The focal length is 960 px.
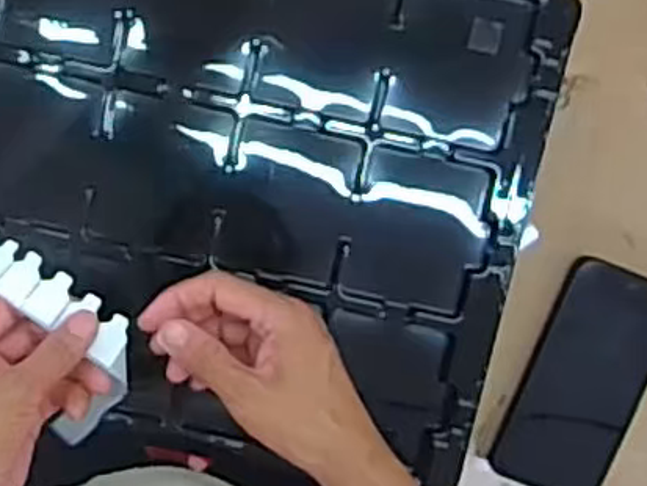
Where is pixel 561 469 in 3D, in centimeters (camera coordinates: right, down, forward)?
(16.6, 16.1, 71.1)

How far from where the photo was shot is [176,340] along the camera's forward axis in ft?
1.686

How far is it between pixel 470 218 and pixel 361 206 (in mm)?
68

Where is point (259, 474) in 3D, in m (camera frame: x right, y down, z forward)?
(-0.041, 0.146, 0.604)

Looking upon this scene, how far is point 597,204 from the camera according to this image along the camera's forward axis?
2.304ft

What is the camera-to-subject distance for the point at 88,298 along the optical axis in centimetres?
51.5

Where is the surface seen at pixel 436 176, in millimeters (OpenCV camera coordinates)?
(69, -41, 621)

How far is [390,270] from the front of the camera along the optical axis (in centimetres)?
63.1

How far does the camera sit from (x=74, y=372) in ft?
1.701

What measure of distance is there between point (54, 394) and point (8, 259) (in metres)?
0.079

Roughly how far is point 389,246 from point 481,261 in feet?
0.189

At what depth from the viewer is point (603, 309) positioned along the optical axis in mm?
705

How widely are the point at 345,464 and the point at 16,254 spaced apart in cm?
21.2

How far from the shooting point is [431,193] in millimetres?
623

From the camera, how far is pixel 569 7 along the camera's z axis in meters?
0.603

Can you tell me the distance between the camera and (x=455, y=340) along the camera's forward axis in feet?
2.039

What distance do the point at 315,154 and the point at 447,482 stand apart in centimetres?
22.3
